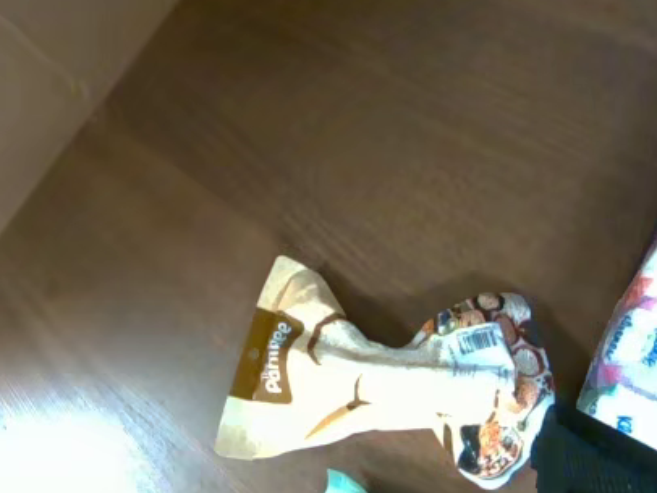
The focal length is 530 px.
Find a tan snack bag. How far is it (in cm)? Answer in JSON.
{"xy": [327, 387], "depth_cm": 36.0}
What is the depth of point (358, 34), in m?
0.485
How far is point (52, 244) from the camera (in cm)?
54.2
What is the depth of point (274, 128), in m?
0.486
